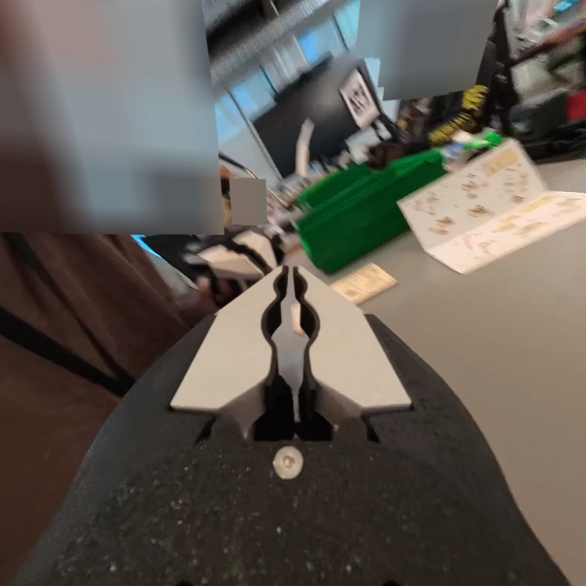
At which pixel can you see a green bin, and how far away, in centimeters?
[358, 222], 46.0 centimeters

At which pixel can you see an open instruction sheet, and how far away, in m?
(485, 209), 0.353 m

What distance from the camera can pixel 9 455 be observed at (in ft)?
0.56

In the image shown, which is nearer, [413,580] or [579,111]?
[413,580]

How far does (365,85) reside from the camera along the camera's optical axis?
1.53 metres

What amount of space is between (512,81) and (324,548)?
50.58 inches

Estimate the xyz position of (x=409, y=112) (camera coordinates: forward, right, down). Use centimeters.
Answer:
(124.7, 59.0, -91.7)

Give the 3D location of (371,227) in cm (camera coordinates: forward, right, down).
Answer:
(46.9, 15.0, -12.5)

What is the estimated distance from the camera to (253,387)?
6.8cm

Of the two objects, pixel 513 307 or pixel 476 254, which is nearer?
pixel 513 307

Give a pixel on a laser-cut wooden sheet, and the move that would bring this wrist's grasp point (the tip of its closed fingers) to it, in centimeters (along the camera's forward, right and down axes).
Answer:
[364, 282], offset (24.7, 11.7, -0.2)

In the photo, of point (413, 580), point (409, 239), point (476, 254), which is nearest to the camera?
point (413, 580)

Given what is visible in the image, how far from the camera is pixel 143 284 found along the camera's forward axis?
0.32m

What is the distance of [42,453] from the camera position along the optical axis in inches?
7.28

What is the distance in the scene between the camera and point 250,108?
4552 millimetres

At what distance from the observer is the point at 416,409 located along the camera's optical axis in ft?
0.21

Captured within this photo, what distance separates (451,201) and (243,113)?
17.753 ft

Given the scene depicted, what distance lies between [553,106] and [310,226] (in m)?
0.47

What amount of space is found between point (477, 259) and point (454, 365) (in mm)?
163

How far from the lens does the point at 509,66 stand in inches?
32.85
